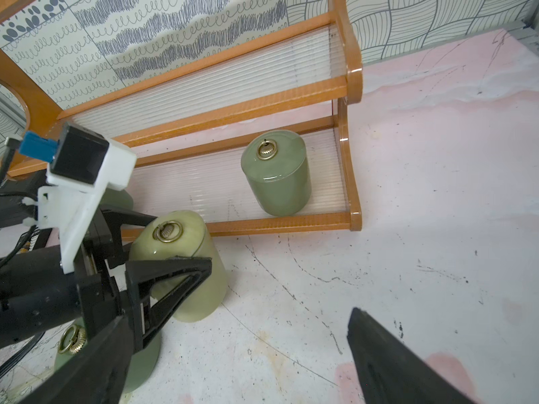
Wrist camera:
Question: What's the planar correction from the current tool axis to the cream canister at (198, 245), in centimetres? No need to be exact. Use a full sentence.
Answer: In gripper coordinates, pointing the fingers straight at the cream canister at (198, 245) calls for a shift of 4 cm left and 4 cm down.

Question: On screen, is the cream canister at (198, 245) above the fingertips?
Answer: Yes.

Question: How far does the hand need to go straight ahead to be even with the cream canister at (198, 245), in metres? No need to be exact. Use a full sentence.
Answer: The along-axis distance from the fingertips to the cream canister at (198, 245) works out to 0.11 m.

